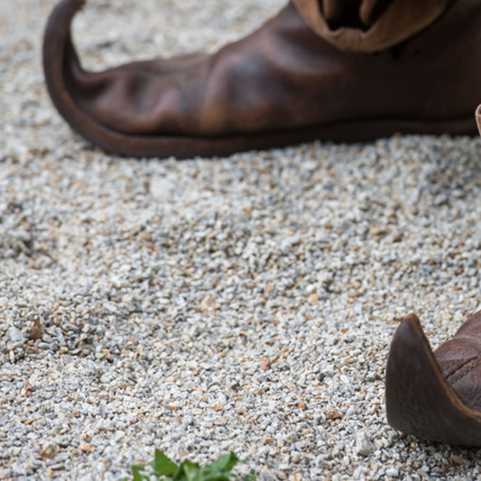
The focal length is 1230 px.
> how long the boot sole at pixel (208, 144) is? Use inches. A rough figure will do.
13
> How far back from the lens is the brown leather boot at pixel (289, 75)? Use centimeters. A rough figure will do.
92
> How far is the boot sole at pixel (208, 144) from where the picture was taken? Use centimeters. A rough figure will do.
93
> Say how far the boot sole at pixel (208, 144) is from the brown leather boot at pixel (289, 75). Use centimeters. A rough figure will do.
8
